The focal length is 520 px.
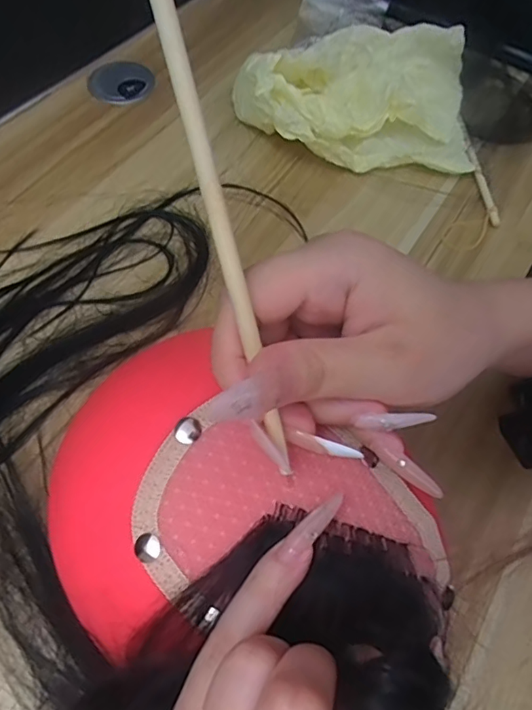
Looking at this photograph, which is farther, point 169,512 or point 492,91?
point 492,91

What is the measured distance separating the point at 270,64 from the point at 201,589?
380 millimetres

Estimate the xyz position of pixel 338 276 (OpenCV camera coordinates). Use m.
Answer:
(0.024, -0.025, 0.167)

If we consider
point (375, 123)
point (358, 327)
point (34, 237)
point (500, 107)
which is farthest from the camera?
point (500, 107)

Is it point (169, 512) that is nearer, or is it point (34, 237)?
point (169, 512)

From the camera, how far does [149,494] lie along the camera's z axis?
0.18m

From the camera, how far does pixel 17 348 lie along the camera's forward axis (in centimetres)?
33.1

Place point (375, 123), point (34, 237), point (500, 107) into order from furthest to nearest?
1. point (500, 107)
2. point (375, 123)
3. point (34, 237)

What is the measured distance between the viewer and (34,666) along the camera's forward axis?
249 mm

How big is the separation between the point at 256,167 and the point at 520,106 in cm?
26.8

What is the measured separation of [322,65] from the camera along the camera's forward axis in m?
0.43

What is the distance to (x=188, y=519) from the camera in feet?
0.57

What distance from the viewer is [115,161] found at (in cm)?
41.7

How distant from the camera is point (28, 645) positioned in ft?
0.83

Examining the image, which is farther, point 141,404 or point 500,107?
point 500,107

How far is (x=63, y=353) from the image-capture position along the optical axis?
1.090ft

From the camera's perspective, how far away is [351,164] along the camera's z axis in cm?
42.3

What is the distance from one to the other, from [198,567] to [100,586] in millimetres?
65

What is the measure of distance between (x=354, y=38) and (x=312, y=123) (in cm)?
9.5

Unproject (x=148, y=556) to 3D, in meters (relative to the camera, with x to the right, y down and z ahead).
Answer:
(-0.040, 0.068, 0.175)

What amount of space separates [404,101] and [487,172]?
9.1 centimetres

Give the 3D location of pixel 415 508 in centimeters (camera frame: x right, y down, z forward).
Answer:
(5.6, 5.8, 19.4)

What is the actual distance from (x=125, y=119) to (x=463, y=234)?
0.29 m
